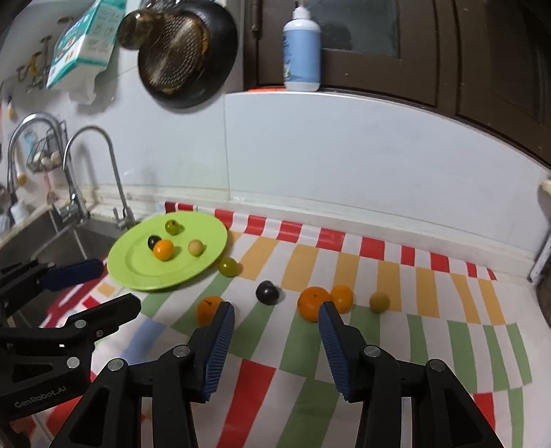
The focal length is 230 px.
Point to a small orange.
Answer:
[163,249]

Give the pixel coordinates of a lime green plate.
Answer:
[138,264]

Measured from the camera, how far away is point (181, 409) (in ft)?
0.147

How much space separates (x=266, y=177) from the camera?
0.412 m

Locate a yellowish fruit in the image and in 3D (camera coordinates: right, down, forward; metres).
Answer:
[379,301], at (0.130, 0.095, 0.257)

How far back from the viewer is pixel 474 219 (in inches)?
12.25

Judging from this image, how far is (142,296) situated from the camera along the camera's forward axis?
280 millimetres

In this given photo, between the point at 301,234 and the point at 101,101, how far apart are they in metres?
0.615

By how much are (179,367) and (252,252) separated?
0.314 meters

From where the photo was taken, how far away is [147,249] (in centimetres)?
37.0

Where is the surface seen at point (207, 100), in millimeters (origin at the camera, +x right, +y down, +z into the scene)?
(-122, -227, 365)

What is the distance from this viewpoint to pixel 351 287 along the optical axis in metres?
0.305

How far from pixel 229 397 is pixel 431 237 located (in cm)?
39.4

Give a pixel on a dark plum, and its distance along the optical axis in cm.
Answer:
(267, 293), 27.1 cm

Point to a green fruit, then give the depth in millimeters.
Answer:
(229, 267), 316 millimeters

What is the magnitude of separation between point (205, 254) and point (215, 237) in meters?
0.046

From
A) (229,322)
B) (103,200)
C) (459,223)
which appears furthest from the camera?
(103,200)

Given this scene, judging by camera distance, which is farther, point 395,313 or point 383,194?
point 383,194

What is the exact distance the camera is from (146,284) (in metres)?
0.277

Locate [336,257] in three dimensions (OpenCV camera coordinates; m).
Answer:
(0.100, 0.053, 0.365)

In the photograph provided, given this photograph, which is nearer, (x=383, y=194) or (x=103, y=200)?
(x=383, y=194)

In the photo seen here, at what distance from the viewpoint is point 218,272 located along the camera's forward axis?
1.090 ft
